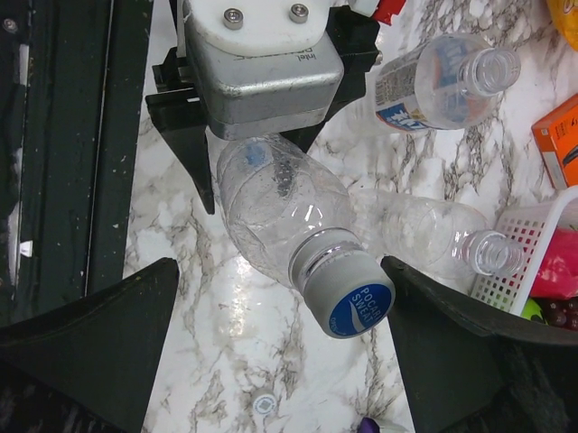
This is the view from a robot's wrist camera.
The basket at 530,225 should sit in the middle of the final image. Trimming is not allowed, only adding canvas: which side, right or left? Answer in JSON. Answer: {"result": "right"}
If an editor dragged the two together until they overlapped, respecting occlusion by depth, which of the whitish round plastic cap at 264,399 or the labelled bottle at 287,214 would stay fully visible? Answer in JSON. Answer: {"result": "the labelled bottle"}
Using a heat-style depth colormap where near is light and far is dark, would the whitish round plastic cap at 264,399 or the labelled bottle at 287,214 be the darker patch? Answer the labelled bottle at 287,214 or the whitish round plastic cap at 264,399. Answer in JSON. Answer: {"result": "the whitish round plastic cap"}
